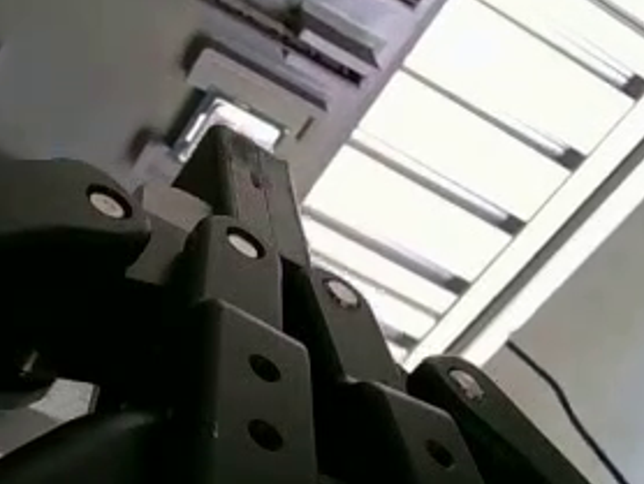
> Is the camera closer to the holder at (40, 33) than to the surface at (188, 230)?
no
